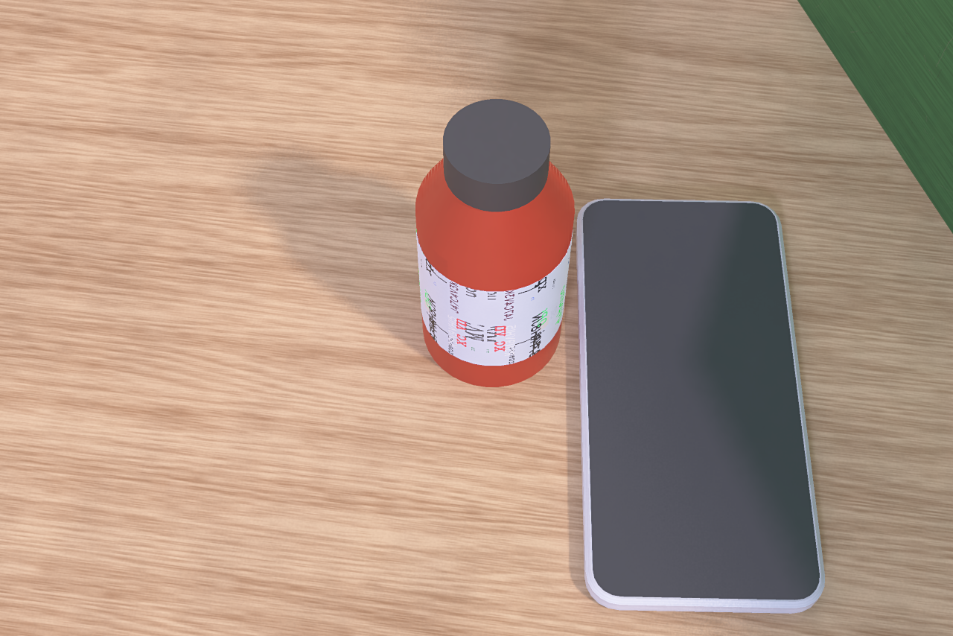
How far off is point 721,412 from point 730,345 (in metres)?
0.03

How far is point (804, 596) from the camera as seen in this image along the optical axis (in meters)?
0.39

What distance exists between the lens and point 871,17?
0.48 meters

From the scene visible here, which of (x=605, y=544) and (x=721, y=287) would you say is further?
(x=721, y=287)

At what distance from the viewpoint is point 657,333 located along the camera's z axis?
1.431 feet

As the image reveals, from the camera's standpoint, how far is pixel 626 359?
0.43 meters

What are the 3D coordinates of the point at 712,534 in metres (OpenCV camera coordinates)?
(0.073, 0.067, 0.399)

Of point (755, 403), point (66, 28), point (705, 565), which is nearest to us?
point (705, 565)

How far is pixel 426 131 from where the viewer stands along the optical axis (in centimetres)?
49.1

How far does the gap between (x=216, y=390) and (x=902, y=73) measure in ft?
0.88

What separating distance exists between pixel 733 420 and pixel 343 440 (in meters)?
0.13

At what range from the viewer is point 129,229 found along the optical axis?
0.47 meters

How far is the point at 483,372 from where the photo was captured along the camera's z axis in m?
0.43

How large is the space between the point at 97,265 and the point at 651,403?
0.20 m

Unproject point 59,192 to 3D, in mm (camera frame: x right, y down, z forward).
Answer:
(-153, -46, 476)

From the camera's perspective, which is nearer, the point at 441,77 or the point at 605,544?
the point at 605,544

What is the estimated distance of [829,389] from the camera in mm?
435
